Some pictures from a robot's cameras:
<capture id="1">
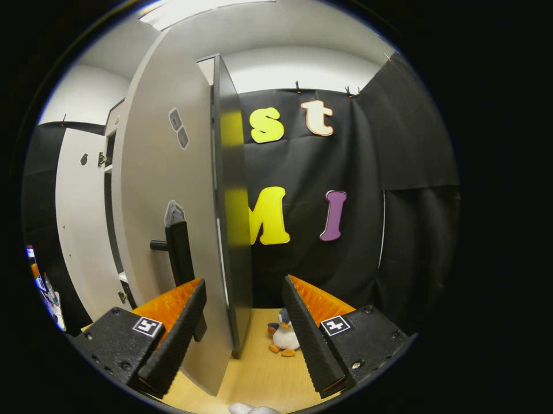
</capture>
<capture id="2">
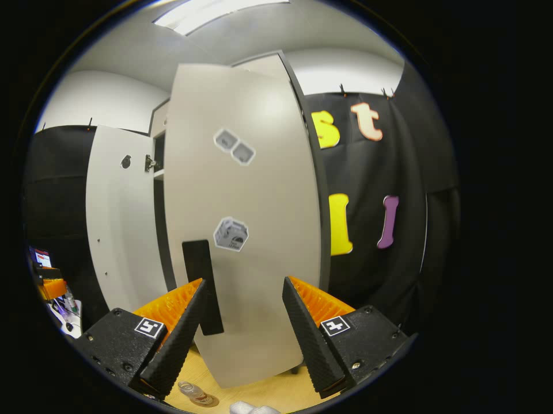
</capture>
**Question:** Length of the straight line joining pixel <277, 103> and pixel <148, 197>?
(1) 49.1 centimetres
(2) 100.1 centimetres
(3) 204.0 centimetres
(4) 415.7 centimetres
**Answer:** (1)

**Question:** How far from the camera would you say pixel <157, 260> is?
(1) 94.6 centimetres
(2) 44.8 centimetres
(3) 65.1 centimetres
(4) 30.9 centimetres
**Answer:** (2)

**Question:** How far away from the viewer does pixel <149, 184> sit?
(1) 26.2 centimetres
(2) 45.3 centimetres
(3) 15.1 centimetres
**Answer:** (2)

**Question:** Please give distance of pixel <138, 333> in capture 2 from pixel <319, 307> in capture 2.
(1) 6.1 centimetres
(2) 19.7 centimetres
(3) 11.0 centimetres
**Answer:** (3)

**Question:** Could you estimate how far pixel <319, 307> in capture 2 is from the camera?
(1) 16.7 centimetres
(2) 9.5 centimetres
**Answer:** (2)

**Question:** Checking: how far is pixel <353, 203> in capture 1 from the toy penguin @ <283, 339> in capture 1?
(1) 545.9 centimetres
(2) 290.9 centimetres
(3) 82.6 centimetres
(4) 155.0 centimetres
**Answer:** (3)

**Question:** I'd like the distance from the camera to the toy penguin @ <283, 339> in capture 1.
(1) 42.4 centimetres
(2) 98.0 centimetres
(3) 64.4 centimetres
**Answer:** (1)

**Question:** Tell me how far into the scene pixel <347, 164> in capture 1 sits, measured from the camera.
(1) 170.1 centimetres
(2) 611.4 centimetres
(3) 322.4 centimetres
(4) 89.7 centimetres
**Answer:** (4)

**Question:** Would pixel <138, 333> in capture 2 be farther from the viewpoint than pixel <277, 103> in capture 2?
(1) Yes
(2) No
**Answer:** (2)

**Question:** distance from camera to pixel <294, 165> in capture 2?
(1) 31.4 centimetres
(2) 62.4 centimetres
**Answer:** (1)

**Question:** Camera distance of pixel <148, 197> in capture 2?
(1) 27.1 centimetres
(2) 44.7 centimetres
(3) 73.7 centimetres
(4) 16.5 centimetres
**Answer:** (2)

